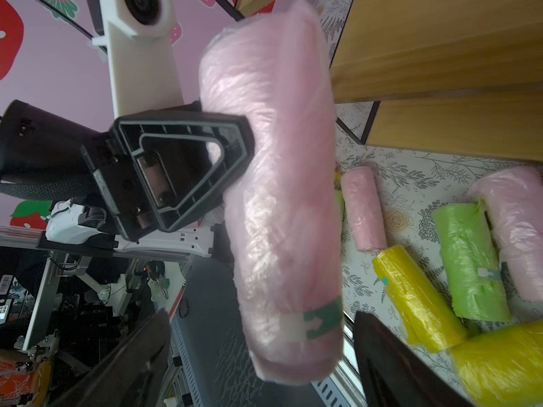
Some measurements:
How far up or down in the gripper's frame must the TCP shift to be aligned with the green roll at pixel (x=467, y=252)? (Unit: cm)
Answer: 9.7 centimetres down
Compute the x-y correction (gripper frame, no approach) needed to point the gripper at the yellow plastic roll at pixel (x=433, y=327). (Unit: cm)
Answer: 22.7 centimetres right and 18.3 centimetres down
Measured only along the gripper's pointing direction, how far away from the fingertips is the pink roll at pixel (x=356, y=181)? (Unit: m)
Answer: 0.328 metres
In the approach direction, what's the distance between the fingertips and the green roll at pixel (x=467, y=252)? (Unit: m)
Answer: 0.170 metres
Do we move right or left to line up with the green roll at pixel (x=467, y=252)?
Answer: right
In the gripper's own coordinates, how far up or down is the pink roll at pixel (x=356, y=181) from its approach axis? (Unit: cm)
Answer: 7.2 centimetres down
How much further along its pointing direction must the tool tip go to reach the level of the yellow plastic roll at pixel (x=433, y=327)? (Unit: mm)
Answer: 136 millimetres
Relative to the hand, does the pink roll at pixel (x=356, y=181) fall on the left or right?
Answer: right
